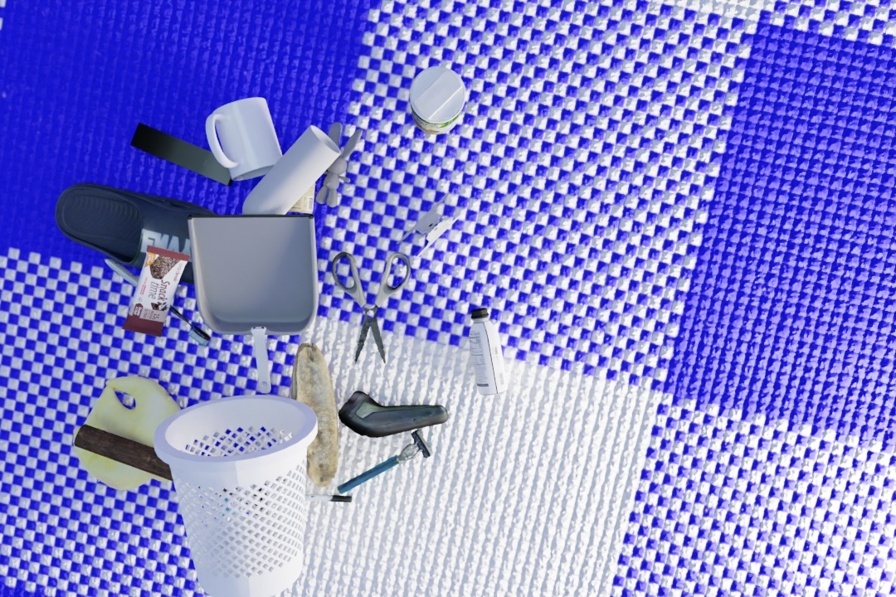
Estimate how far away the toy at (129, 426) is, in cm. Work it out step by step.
Edge pixels: (137, 376), (112, 488)
Real span parallel to the image plane ≈ 16.1 cm
Apparent span = √((137 − 112)² + (488 − 376)²) = 115 px
Focal length ≈ 760 px
Depth = focal length × real span / apparent span = 760 × 16.1 / 115 = 106.4 cm
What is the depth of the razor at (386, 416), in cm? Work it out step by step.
Edge pixels: (343, 404), (445, 421)
Real span parallel to the image plane ≈ 14.2 cm
Apparent span = √((445 − 343)² + (421 − 404)²) = 103 px
Depth = focal length × real span / apparent span = 760 × 14.2 / 103 = 104.8 cm
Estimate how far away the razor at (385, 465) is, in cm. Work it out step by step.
Edge pixels: (336, 489), (426, 444)
Real span parallel to the image plane ≈ 14.1 cm
Apparent span = √((426 − 336)² + (489 − 444)²) = 101 px
Depth = focal length × real span / apparent span = 760 × 14.1 / 101 = 106.1 cm
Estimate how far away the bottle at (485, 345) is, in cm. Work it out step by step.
Edge pixels: (478, 308), (492, 394)
Real span parallel to the image plane ≈ 11.9 cm
Apparent span = √((492 − 478)² + (394 − 308)²) = 87 px
Depth = focal length × real span / apparent span = 760 × 11.9 / 87 = 104.0 cm
